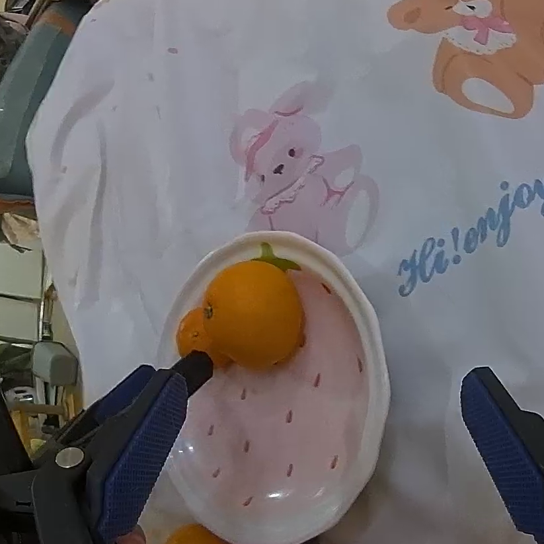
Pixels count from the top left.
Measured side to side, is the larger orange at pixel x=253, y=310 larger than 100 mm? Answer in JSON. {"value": false}
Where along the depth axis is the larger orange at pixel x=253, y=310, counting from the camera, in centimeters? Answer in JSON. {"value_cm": 21.3}
